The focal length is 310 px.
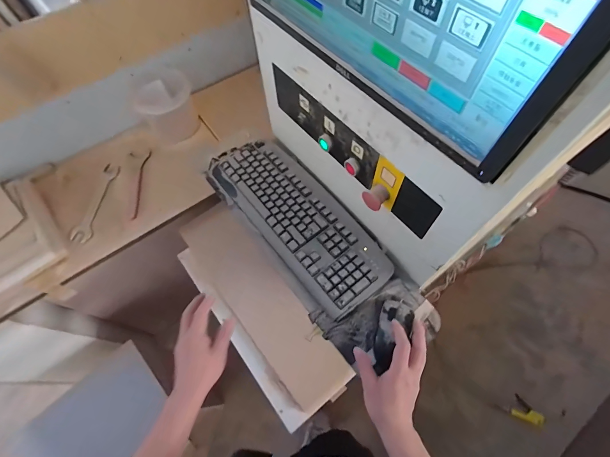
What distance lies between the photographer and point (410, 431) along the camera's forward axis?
439 millimetres

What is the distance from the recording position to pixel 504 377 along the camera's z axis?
133.6 centimetres

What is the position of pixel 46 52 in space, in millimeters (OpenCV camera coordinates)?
(-641, -436, 761)

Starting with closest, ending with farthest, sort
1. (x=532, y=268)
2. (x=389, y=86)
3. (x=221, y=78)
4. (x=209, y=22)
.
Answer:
(x=389, y=86), (x=209, y=22), (x=221, y=78), (x=532, y=268)

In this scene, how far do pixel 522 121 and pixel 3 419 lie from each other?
203.7 centimetres

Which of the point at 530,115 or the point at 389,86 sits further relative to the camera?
the point at 389,86

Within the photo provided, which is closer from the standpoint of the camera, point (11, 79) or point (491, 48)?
point (491, 48)

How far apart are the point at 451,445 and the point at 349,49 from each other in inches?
62.52

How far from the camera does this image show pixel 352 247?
0.610 meters

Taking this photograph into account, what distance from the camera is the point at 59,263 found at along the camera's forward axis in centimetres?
78.8

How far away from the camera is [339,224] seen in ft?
2.065

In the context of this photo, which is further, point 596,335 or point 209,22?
point 596,335

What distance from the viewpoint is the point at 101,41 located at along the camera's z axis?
0.813 meters

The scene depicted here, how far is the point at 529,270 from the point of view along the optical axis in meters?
1.692

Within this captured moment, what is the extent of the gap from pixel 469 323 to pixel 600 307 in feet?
2.753

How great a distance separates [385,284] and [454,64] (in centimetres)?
40.0

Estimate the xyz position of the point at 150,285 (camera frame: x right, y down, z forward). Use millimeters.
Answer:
(-570, 209, 1132)

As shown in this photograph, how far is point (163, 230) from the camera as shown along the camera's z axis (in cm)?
107.4

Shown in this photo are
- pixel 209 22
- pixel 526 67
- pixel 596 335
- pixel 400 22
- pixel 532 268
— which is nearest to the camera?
pixel 526 67

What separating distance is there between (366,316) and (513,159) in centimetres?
37.4

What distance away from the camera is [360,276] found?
0.578 meters

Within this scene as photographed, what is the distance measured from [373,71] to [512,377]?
4.959 feet

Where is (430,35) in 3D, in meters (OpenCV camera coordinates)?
(0.114, -0.176, 0.280)
